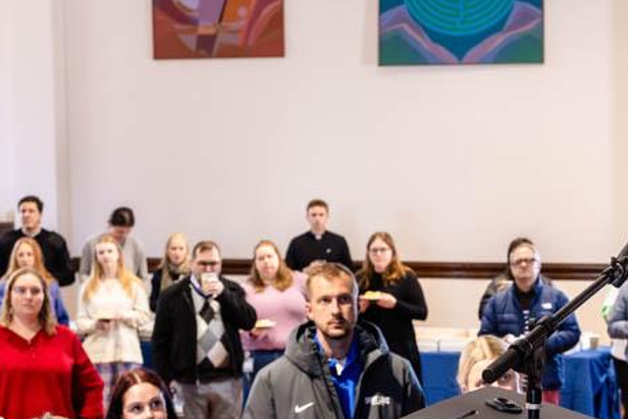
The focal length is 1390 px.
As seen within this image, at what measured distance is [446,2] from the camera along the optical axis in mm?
11519

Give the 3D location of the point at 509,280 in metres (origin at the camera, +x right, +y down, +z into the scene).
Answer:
(1.18, 0.42, 8.32)

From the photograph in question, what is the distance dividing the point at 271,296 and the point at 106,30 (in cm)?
462

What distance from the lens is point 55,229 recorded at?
12.4 meters

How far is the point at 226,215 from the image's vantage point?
12.2 m

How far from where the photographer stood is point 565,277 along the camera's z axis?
11.2 metres

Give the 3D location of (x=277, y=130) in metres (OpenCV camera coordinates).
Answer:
(-0.31, -0.67, 12.07)

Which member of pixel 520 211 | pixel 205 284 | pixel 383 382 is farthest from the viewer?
pixel 520 211

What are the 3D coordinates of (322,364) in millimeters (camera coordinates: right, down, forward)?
(24, 471, 4210)

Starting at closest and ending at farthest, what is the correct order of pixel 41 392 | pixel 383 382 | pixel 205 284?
pixel 383 382 < pixel 41 392 < pixel 205 284

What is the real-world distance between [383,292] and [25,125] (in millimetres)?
4560

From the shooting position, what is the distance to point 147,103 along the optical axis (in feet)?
40.9

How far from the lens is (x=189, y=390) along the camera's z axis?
25.0ft

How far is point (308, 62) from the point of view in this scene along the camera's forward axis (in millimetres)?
11978

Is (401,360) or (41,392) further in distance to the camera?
(41,392)

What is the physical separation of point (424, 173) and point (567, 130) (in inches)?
49.1

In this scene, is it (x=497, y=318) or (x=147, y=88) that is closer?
(x=497, y=318)

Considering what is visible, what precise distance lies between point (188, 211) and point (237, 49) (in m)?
1.47

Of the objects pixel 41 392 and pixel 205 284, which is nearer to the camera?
pixel 41 392

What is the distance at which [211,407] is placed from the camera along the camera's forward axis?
303 inches

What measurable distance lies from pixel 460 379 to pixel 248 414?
1126 mm

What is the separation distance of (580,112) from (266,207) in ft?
9.30

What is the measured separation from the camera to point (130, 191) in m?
12.5
